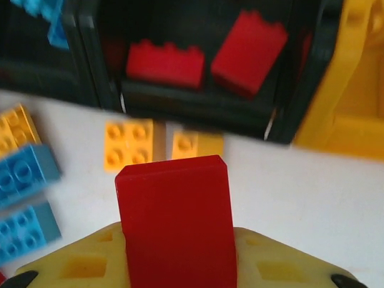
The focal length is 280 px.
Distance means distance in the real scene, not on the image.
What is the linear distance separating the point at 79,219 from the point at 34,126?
0.08m

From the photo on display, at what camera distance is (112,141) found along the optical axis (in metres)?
0.17

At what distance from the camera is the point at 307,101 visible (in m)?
0.14

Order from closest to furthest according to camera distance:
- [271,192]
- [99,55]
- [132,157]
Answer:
1. [99,55]
2. [132,157]
3. [271,192]

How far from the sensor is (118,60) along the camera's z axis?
167 mm

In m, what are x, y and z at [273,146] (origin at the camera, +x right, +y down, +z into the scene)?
(0.057, 0.002, 0.199)

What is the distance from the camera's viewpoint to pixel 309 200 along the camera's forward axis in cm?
19.5

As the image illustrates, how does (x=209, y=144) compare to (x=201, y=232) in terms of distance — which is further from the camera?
(x=209, y=144)

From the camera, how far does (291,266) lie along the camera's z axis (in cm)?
6.9

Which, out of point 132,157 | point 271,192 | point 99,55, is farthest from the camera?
point 271,192

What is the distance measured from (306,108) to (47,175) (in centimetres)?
17.7

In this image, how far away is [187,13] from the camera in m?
0.20

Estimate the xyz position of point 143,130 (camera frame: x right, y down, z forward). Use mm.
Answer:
(-29, -8, 169)

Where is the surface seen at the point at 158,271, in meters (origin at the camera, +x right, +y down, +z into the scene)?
(-0.009, 0.036, 0.078)

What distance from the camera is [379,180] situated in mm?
190

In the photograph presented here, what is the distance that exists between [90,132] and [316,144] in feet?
0.52

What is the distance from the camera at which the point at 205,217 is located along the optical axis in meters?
0.08

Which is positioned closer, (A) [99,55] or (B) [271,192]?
(A) [99,55]

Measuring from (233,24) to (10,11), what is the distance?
0.18 metres

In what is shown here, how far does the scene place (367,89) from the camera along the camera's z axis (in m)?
0.19

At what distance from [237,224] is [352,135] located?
0.311 ft

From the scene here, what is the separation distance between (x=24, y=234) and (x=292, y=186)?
19.5cm

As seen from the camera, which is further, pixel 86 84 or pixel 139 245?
pixel 86 84
